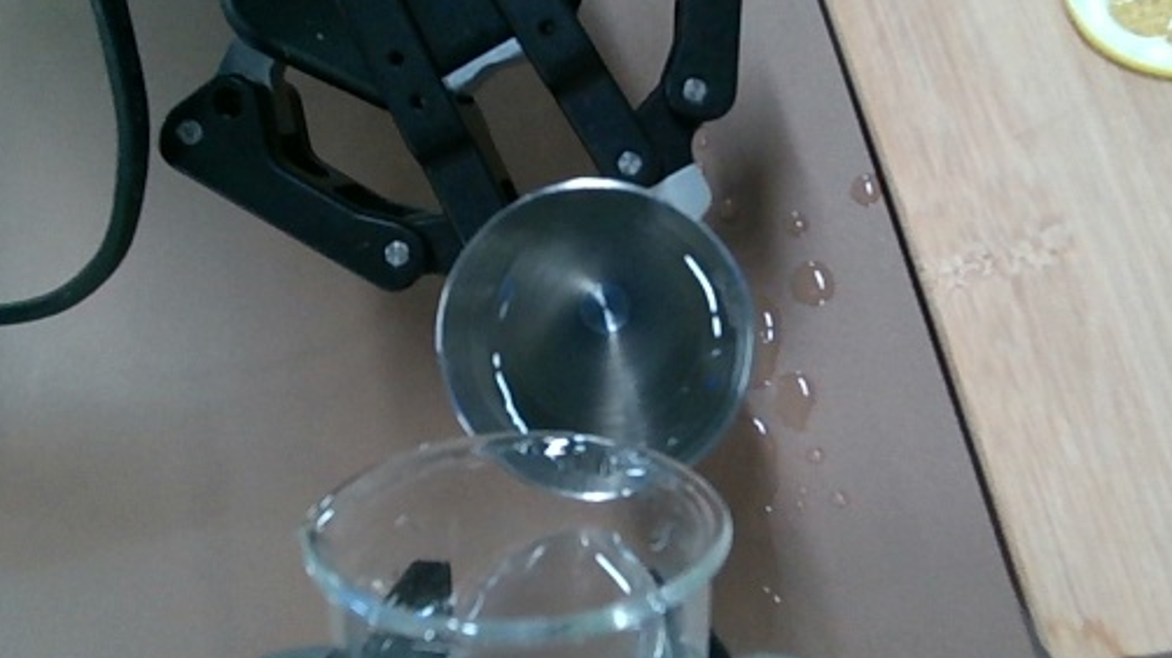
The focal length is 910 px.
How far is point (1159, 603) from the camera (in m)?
0.19
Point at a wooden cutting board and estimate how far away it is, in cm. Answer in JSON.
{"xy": [1126, 236], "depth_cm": 20.7}
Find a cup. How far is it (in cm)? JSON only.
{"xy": [514, 579], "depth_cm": 15.0}
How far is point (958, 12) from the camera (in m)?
0.23
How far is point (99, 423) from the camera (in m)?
0.33
